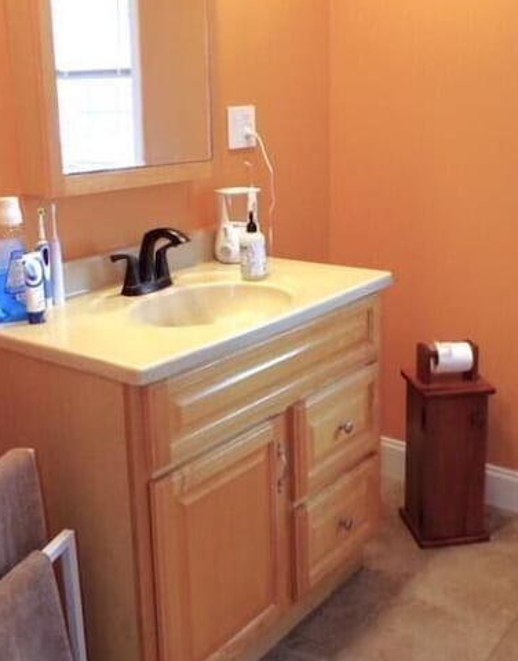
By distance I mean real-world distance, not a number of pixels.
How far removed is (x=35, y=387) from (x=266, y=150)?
3.77ft

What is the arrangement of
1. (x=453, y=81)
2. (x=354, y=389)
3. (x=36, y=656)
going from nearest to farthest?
1. (x=36, y=656)
2. (x=354, y=389)
3. (x=453, y=81)

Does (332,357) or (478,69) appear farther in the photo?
(478,69)

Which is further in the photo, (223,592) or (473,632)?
(473,632)

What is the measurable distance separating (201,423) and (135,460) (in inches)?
6.4

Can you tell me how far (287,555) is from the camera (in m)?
1.88

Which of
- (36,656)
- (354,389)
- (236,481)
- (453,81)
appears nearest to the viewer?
(36,656)

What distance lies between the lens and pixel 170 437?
58.9 inches

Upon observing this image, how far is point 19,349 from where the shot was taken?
62.2 inches

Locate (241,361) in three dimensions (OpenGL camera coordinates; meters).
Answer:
(-0.03, -0.06, -1.62)

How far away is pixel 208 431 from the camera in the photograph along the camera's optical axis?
5.19 ft

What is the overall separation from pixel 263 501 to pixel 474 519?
0.92 meters

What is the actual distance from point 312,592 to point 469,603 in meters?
0.42

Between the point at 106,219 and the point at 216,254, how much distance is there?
0.37 m

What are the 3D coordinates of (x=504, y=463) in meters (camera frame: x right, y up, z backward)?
(0.79, -0.43, -2.58)

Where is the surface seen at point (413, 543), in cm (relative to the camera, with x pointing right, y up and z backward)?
(46, -63, -243)

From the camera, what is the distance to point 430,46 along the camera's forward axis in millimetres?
2385

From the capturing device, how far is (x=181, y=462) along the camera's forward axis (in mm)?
1533

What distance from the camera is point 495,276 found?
244 centimetres

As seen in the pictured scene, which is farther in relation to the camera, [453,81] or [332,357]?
[453,81]

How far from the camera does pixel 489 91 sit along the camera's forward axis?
231 centimetres

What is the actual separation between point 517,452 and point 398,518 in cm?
43

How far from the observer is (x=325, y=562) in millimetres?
2007
